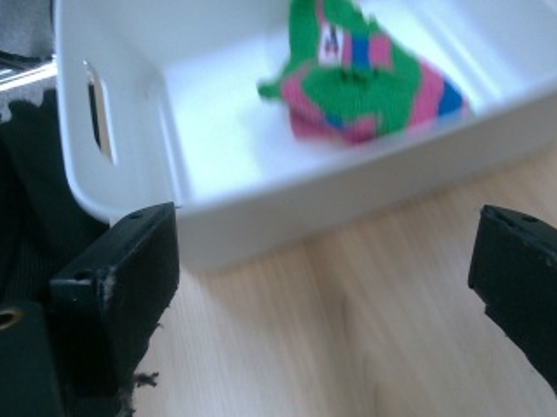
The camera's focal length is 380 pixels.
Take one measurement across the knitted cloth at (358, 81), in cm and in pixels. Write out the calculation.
Actual size ~ 7.8 cm
Opposite edges: (316, 136), (391, 40)
Apparent size = sqrt((391 - 316)**2 + (136 - 40)**2) = 122 px
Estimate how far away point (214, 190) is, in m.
0.253
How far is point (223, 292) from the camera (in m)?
0.222
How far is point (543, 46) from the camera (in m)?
0.241
